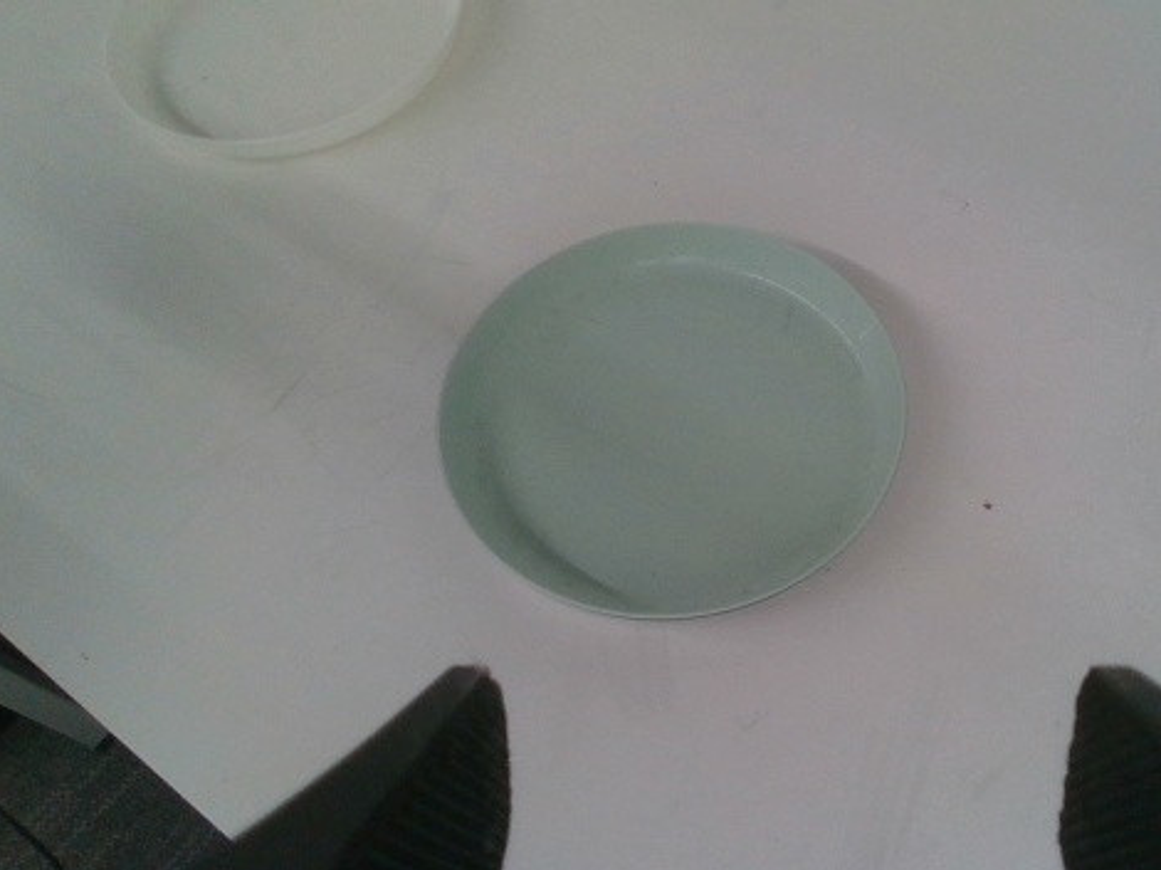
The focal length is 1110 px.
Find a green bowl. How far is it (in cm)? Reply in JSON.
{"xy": [675, 423], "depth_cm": 45.0}
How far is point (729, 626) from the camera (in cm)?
41.0
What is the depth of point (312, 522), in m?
0.448
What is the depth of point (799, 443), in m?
0.440
